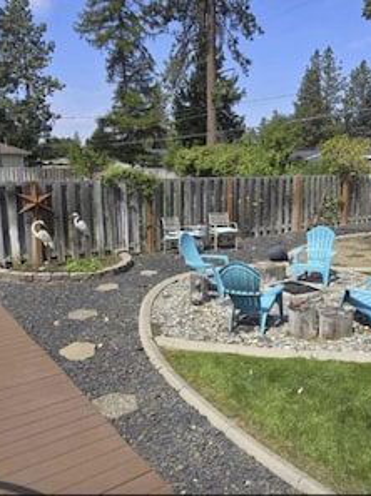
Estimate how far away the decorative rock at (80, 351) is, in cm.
438.3
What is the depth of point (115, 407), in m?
3.435
